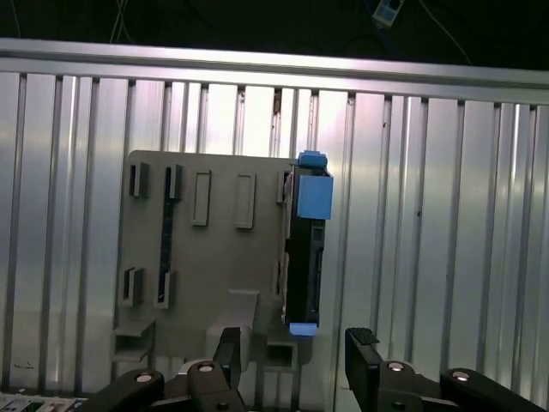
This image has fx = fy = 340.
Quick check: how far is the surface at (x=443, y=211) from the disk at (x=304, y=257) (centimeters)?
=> 23.1 cm
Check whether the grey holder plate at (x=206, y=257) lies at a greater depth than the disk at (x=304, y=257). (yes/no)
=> yes
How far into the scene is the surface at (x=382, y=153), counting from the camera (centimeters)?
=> 37.3 cm
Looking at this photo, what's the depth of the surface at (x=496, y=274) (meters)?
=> 0.368 m
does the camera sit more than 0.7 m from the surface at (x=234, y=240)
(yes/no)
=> no
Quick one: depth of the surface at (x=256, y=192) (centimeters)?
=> 35.7 cm
